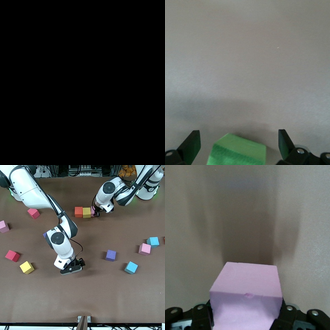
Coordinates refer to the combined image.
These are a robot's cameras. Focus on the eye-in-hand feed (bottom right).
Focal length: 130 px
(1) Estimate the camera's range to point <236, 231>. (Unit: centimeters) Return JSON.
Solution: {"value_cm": 18.2}
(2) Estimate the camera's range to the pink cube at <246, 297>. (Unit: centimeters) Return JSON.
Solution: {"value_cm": 11.0}
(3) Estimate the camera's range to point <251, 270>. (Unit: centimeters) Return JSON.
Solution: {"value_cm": 14.7}
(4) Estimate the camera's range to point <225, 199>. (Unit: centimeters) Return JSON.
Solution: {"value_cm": 17.4}
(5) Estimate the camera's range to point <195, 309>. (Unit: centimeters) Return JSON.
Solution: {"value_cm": 11.3}
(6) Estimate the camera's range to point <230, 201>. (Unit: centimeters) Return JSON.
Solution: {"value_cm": 17.3}
